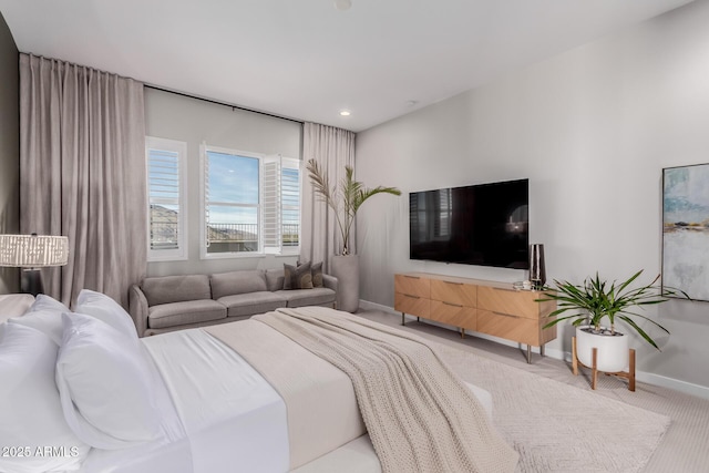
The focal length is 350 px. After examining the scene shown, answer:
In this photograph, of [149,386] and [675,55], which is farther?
[675,55]

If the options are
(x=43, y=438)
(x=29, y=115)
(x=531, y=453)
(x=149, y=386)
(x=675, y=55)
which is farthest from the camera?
(x=29, y=115)

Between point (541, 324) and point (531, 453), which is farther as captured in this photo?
point (541, 324)

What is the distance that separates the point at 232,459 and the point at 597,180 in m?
3.42

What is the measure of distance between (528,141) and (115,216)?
4.38 metres

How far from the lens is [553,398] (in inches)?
98.5

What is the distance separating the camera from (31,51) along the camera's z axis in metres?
3.20

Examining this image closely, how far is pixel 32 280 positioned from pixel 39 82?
1.93 metres

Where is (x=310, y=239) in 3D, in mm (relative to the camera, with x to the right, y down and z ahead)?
(-654, 50, 5191)

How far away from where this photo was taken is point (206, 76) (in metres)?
3.67

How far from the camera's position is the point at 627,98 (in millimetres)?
2891

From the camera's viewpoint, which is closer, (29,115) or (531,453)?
(531,453)

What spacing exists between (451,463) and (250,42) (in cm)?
329

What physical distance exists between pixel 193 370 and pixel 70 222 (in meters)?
2.76

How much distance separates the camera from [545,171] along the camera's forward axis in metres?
3.43

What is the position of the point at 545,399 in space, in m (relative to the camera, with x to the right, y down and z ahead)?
(1.37, 1.16, 2.49)

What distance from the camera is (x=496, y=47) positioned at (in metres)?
3.09

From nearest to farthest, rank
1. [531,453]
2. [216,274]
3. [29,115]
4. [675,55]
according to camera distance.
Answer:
[531,453]
[675,55]
[29,115]
[216,274]

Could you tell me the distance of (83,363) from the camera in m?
1.11

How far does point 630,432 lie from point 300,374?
6.64 feet

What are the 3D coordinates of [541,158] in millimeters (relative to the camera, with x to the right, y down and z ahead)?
(1856, -771, 3455)

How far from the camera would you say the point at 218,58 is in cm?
326

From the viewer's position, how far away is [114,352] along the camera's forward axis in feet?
3.96
